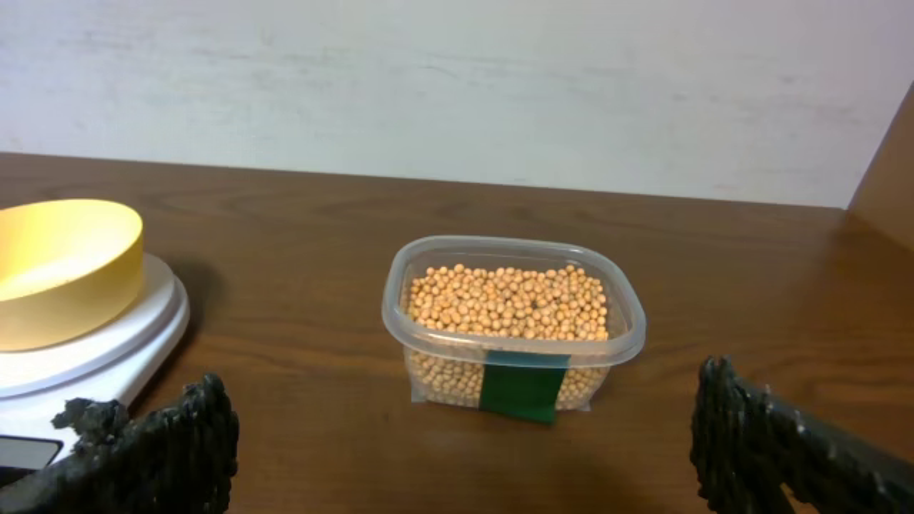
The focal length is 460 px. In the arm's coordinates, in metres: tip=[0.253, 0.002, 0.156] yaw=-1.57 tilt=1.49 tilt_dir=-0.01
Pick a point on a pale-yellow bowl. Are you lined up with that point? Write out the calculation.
Pale-yellow bowl: pixel (72, 240)
Where the gripper would land if it went straight down: below the picture
Error right in the picture: about -0.268 m
Error up in the picture: about 0.225 m
Picture right, in the arm's axes = (cos(yaw), sin(yaw)) = (cos(-1.57), sin(-1.57)) = (0.001, -1.000)
Picture up, in the arm's axes = (-sin(yaw), cos(yaw)) = (1.000, 0.001)
Move = error right * picture right + error up * picture up = -0.268 * (0.001, -1.000) + 0.225 * (1.000, 0.001) = (0.225, 0.268) m
Target = tip + move = (0.253, 0.002) + (0.225, 0.268) = (0.478, 0.270) m
Length of the move = sqrt(0.225^2 + 0.268^2) = 0.350 m
Lined up (within 0.02 m)? 0.350 >= 0.02, so no
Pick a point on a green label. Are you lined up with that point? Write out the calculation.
Green label: pixel (519, 394)
Where the gripper would land if it went straight down: below the picture
Error right in the picture: about 0.049 m
Error up in the picture: about 0.139 m
Picture right, in the arm's axes = (cos(yaw), sin(yaw)) = (cos(-1.57), sin(-1.57)) = (0.001, -1.000)
Picture up, in the arm's axes = (-sin(yaw), cos(yaw)) = (1.000, 0.001)
Move = error right * picture right + error up * picture up = 0.049 * (0.001, -1.000) + 0.139 * (1.000, 0.001) = (0.139, -0.049) m
Target = tip + move = (0.253, 0.002) + (0.139, -0.049) = (0.392, -0.047) m
Length of the move = sqrt(0.139^2 + (-0.049)^2) = 0.147 m
Lined up (within 0.02 m)? 0.147 >= 0.02, so no
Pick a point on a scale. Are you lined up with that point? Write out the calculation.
Scale: pixel (100, 366)
Where the gripper would land if it went straight down: below the picture
Error right in the picture: about -0.203 m
Error up in the picture: about 0.139 m
Picture right, in the arm's axes = (cos(yaw), sin(yaw)) = (cos(-1.57), sin(-1.57)) = (0.001, -1.000)
Picture up, in the arm's axes = (-sin(yaw), cos(yaw)) = (1.000, 0.001)
Move = error right * picture right + error up * picture up = -0.203 * (0.001, -1.000) + 0.139 * (1.000, 0.001) = (0.139, 0.203) m
Target = tip + move = (0.253, 0.002) + (0.139, 0.203) = (0.392, 0.205) m
Length of the move = sqrt(0.139^2 + 0.203^2) = 0.246 m
Lined up (within 0.02 m)? 0.246 >= 0.02, so no
